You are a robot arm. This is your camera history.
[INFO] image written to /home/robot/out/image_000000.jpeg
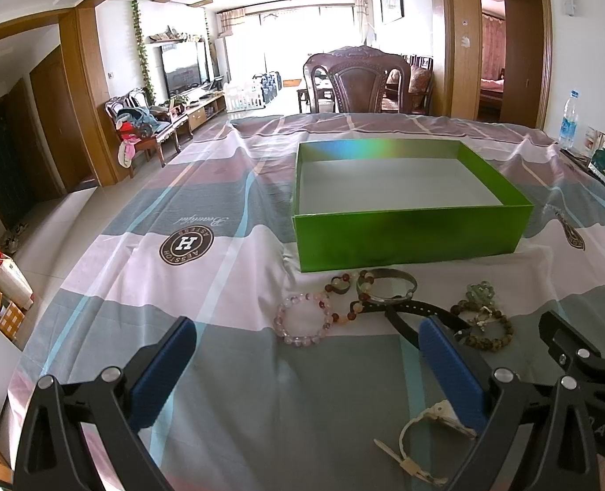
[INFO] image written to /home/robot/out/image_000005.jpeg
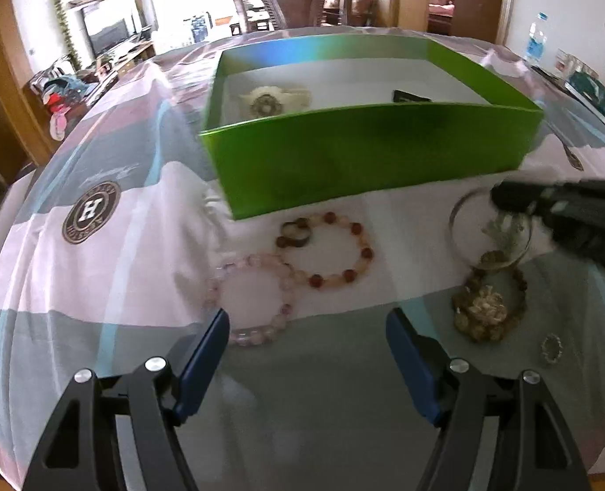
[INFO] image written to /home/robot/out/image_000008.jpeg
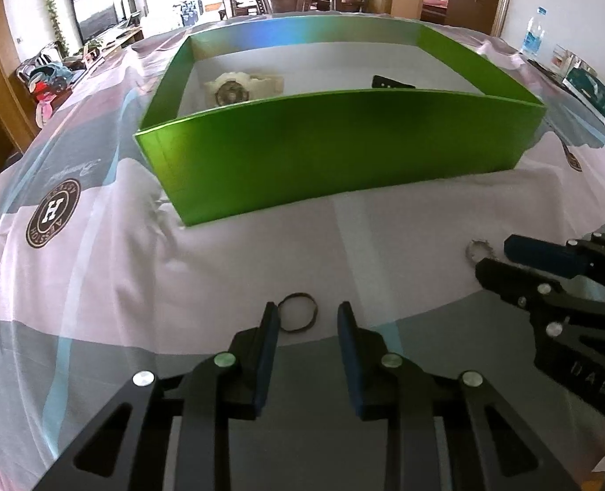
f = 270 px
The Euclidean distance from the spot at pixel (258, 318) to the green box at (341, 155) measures 9.6 centimetres.
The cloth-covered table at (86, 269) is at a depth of 14.7 centimetres.
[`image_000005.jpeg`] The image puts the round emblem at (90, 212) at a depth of 21.2 centimetres.
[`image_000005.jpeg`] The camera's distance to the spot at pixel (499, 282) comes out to 14.7 centimetres.
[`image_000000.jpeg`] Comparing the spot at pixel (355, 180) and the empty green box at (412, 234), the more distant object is the spot at pixel (355, 180).
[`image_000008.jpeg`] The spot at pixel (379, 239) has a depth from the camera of 15.3 centimetres.
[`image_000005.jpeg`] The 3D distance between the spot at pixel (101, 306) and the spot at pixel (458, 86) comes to 42.7 centimetres.
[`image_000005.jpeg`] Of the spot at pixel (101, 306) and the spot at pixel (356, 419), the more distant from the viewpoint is the spot at pixel (101, 306).
